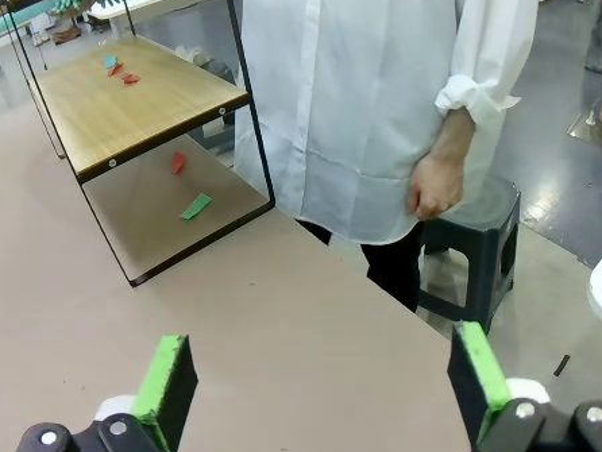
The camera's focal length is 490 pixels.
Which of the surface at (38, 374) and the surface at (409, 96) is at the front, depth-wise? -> the surface at (38, 374)
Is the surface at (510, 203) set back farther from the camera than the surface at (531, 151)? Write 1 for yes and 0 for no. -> 0
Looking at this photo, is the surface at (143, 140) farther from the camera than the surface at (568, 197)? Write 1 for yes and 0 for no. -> 0
